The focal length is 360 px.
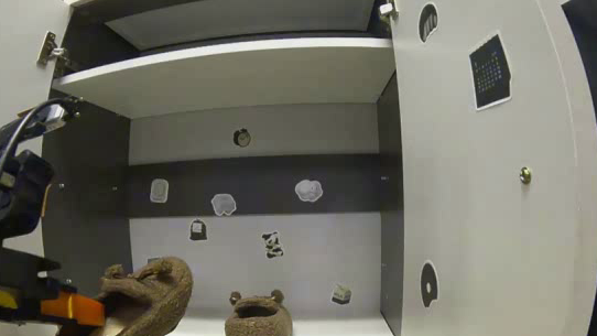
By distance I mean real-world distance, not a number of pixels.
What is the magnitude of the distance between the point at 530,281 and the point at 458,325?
9.7cm

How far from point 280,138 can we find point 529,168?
563mm

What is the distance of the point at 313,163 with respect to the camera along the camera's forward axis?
67.2cm

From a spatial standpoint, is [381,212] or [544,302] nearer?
[544,302]

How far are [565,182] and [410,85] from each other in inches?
9.72

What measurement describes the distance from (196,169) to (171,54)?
296 mm

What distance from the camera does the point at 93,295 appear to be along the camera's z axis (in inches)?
19.79

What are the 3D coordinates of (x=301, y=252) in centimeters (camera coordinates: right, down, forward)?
(0.5, 18.2, 65.0)

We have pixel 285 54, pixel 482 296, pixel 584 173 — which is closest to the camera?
pixel 584 173

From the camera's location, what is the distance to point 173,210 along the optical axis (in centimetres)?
67.1

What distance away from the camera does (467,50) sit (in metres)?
0.202

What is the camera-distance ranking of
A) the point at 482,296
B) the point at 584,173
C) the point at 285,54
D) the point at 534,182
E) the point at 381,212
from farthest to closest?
the point at 381,212, the point at 285,54, the point at 482,296, the point at 534,182, the point at 584,173

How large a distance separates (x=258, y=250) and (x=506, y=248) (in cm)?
54.7

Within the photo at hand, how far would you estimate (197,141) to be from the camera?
2.260 ft

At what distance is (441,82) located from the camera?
0.256m

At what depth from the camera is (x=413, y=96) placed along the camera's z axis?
332 millimetres

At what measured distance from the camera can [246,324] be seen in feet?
1.201

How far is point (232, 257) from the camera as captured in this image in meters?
0.654

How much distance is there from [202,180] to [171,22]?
37.5 cm

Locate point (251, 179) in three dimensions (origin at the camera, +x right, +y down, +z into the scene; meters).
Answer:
(-0.090, 0.023, 0.673)

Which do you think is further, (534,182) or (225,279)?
(225,279)

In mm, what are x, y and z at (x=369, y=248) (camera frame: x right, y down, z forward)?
(136, 172, 645)

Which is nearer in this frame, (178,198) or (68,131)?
(68,131)
